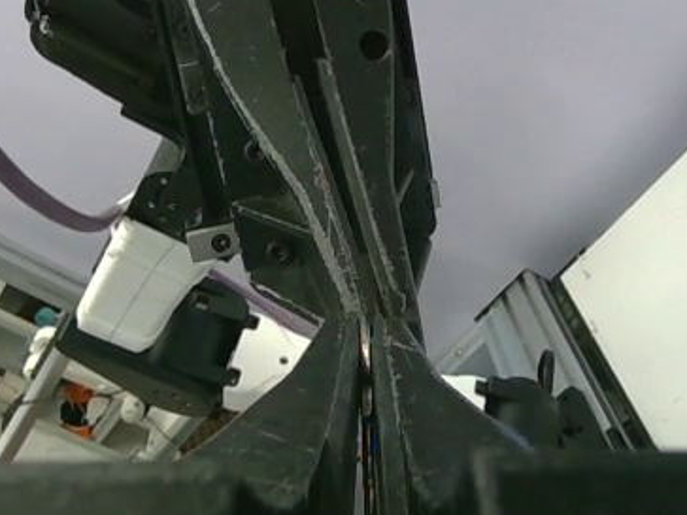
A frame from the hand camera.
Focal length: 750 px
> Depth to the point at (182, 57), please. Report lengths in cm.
Estimated at 20.9 centimetres.
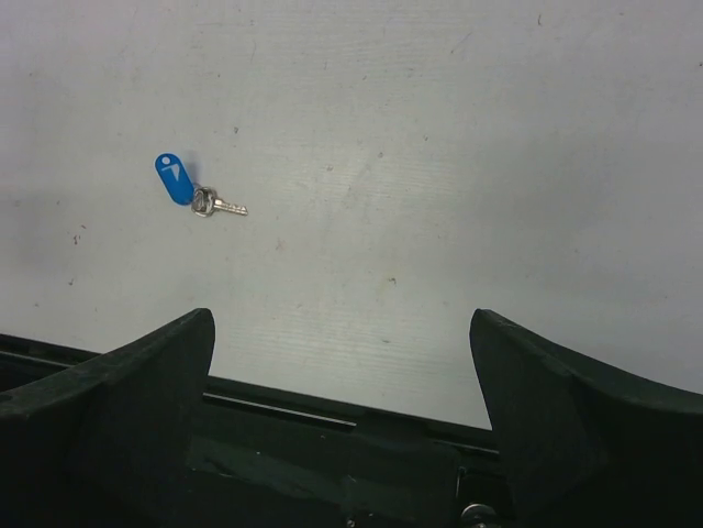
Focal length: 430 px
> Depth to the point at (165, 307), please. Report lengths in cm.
Estimated at 40.3 centimetres.
